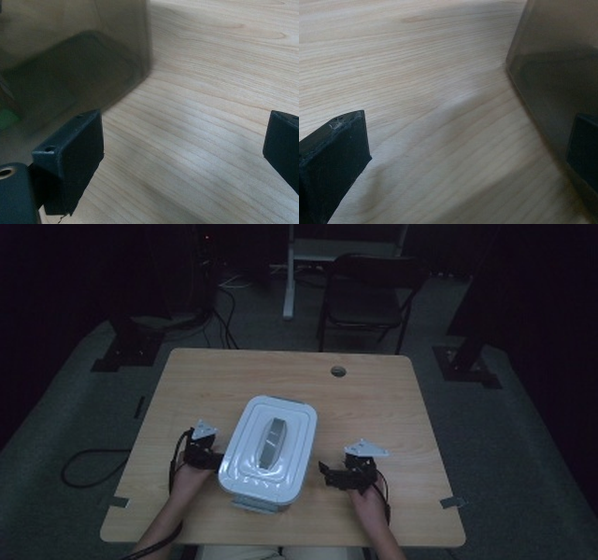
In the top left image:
**Out of the point at (213, 67) and the point at (239, 121), which one is the farther away?**
the point at (213, 67)

**From the point at (145, 152), how far is the point at (213, 67)?**
97 mm

**I need to know which of the point at (145, 152) and the point at (296, 57) is farther from the camera.**
the point at (296, 57)

**How far is the point at (259, 169) from me, looking through this camera?**
119 mm

**what depth is the point at (262, 80) at**
159 mm

**Please compute the straight-line distance between the point at (296, 57) and the point at (233, 192).**
136 mm

